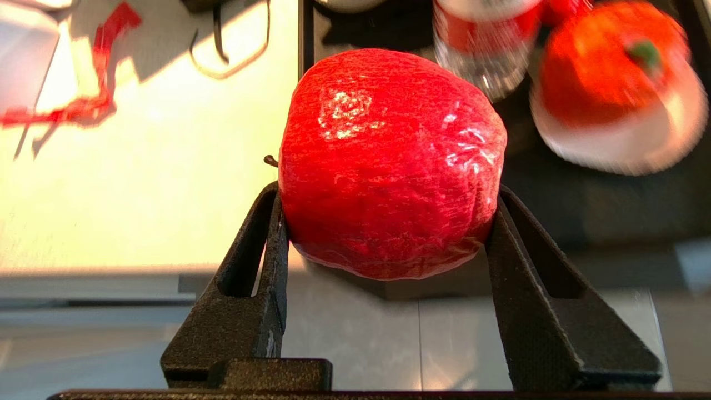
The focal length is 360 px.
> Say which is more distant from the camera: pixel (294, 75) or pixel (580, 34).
pixel (294, 75)
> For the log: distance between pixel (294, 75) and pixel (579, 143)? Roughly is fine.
about 26 cm
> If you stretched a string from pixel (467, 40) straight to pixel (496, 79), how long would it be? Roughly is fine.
about 5 cm
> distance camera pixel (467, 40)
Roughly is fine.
about 23 cm
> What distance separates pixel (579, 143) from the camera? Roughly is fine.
about 26 cm
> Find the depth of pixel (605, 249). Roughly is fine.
about 25 cm
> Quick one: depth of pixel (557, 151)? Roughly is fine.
about 26 cm
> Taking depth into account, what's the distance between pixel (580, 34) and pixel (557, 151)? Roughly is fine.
about 8 cm
